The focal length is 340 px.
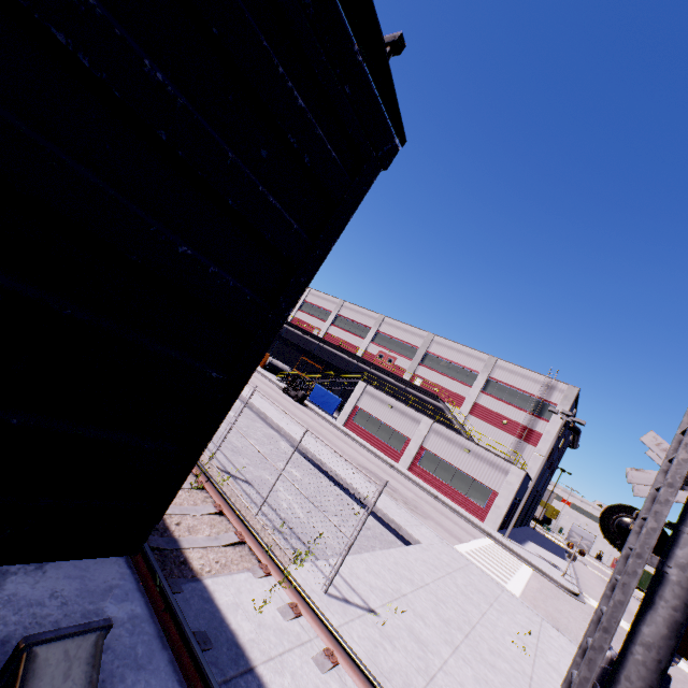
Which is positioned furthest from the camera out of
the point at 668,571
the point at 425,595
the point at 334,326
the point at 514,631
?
the point at 334,326

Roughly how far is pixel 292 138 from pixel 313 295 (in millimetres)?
55950

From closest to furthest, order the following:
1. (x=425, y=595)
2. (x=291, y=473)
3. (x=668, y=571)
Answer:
(x=668, y=571)
(x=425, y=595)
(x=291, y=473)

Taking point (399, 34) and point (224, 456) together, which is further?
point (224, 456)

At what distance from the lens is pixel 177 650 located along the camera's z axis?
132 inches

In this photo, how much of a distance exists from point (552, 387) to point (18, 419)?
132 ft

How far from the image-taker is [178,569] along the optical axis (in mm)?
4527

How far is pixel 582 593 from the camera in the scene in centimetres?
2209

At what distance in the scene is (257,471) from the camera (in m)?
10.1

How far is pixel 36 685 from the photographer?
3.93 feet

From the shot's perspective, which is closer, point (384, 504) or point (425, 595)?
point (425, 595)

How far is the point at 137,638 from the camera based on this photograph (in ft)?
5.65

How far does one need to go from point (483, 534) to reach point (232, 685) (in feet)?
76.6

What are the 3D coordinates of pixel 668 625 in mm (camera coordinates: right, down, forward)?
(3960, 3435, 4203)

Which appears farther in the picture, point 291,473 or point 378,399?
point 378,399

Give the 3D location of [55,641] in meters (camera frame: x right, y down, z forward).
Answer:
(-1.08, 1.11, 1.28)

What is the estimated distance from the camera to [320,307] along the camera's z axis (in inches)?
2173

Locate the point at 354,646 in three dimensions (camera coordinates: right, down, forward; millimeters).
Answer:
(147, 4364, 4961)

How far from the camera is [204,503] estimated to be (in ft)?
21.0

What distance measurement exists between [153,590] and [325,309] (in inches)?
2027

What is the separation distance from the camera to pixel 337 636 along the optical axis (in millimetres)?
4621

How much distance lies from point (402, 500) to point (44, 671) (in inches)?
739

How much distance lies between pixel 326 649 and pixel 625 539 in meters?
4.73
